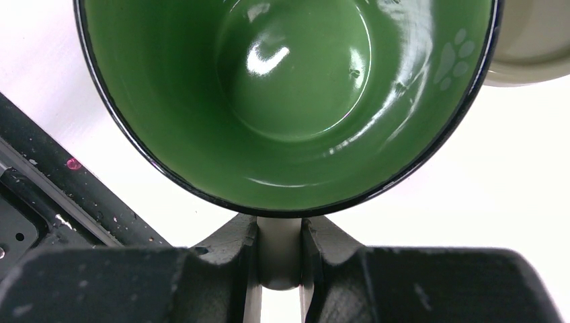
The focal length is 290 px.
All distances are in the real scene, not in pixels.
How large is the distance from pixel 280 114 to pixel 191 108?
0.144 feet

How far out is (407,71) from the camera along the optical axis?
0.358 ft

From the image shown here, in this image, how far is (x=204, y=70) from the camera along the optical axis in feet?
0.429

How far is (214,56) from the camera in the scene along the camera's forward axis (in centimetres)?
13.7

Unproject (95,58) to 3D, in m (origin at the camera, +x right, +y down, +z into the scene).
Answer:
(-0.050, -0.028, 0.077)

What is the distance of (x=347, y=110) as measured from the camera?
0.138 m

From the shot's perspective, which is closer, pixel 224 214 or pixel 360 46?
pixel 360 46

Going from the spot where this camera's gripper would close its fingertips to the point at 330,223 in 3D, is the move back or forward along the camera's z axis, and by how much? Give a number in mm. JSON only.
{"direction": "back", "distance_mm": 51}

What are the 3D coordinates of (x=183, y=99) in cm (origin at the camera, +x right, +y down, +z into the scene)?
(-3.9, -2.4, 11.3)

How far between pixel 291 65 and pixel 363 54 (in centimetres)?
3.4

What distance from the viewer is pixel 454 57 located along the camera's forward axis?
3.40 inches

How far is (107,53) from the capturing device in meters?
0.081

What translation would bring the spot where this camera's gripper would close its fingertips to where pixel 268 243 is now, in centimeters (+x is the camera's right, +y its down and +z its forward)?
(-0.4, 1.2, -4.6)

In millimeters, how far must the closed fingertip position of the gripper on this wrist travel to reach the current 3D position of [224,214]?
77

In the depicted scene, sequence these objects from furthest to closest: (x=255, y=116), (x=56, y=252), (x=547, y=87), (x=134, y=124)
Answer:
(x=547, y=87)
(x=255, y=116)
(x=134, y=124)
(x=56, y=252)

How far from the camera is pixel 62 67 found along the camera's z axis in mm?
199

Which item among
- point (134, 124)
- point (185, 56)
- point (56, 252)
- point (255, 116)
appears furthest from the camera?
point (255, 116)

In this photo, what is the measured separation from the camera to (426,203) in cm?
20.7

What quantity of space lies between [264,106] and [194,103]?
3.6 centimetres

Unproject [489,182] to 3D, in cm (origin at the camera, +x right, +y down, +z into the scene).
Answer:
(14.5, 1.4, 20.3)

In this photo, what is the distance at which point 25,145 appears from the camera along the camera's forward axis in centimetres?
21.4

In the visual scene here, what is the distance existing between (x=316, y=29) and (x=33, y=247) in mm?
247

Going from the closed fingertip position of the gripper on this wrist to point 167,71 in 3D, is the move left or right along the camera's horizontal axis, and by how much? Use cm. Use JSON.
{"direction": "left", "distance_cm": 4.2}

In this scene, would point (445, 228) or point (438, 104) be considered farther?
point (445, 228)

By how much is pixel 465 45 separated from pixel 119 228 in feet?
0.789

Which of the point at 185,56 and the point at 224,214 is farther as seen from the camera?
the point at 224,214

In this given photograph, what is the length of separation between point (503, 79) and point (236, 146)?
17.9cm
